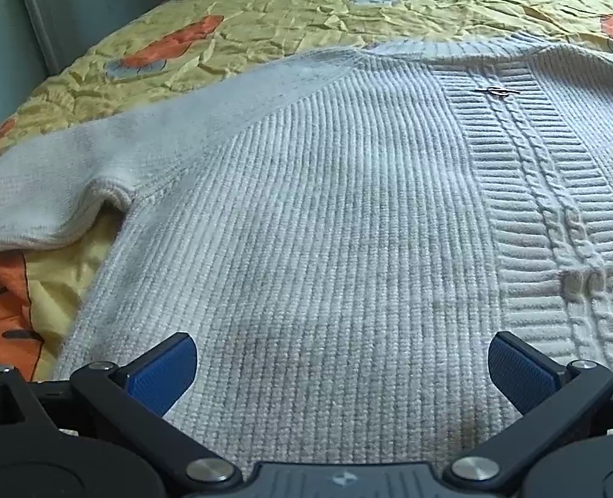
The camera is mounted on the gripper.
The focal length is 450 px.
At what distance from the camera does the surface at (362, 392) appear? 16.6 cm
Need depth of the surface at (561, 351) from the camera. 16.3 cm
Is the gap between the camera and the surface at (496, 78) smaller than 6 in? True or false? false
